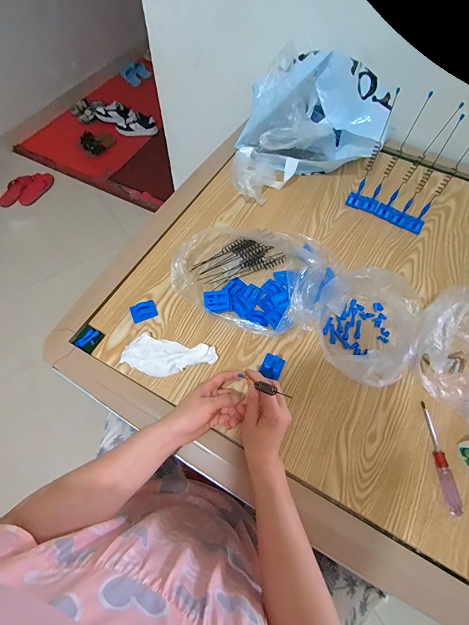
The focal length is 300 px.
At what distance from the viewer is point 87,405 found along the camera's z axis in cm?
122.4

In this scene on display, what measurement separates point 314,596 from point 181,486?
0.295 metres

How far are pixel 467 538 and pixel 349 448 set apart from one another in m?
0.181

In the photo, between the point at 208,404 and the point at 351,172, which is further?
the point at 351,172

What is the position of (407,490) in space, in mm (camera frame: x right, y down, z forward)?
(249, 258, 430)

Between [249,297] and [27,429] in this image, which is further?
[27,429]

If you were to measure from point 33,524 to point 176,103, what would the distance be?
130.4 centimetres

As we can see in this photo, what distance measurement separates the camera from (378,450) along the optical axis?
1.491 feet

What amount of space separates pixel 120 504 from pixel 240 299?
1.169 ft

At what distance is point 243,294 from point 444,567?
48.5cm

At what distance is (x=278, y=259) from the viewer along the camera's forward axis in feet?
1.990

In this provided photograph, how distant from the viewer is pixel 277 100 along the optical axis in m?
0.664

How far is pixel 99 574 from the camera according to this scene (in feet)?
0.880

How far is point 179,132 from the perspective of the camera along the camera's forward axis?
47.47 inches

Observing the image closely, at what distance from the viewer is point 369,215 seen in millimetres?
678

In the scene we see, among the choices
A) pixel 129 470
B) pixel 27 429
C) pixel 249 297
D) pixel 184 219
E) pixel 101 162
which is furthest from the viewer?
pixel 101 162

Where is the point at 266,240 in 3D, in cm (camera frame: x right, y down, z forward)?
(6.8, -15.1, 62.8)

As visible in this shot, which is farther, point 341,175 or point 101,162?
point 101,162

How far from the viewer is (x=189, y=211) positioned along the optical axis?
2.193 feet

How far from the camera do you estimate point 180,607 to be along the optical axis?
278 millimetres

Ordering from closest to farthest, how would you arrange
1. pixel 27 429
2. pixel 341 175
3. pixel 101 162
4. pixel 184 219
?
1. pixel 184 219
2. pixel 341 175
3. pixel 27 429
4. pixel 101 162

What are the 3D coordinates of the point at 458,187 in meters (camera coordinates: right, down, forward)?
(0.549, -0.307, 0.731)

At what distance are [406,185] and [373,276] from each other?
1.179ft
